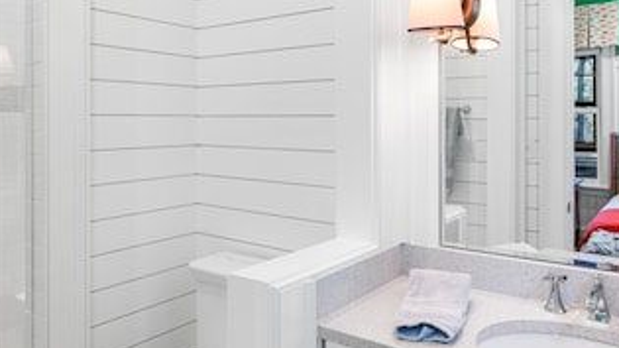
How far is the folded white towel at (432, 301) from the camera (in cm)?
121.3
